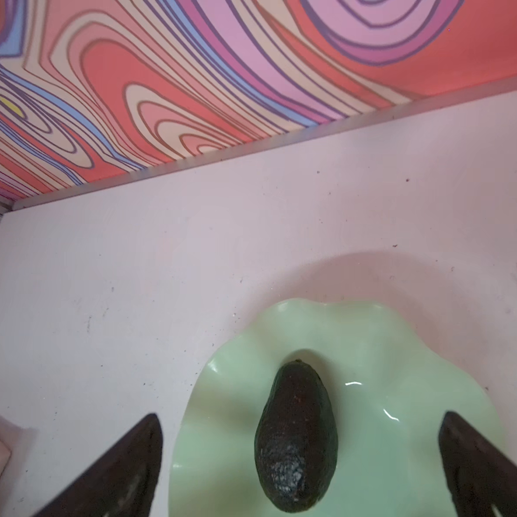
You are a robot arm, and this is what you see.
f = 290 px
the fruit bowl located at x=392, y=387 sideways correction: Right 3.0 inches.
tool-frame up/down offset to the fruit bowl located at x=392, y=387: Down 3.9 inches.
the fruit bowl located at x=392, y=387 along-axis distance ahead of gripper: 4.0 inches.
